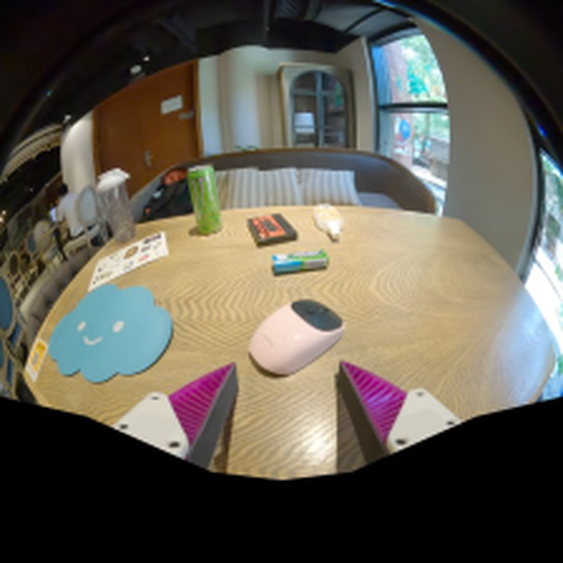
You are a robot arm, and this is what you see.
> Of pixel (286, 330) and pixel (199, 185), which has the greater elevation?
It's pixel (199, 185).
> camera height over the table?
It's 19.8 centimeters up.
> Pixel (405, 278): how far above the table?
It's 0.0 centimeters up.
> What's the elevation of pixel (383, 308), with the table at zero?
Its height is 0.0 centimeters.
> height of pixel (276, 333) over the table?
It's 2.7 centimeters up.
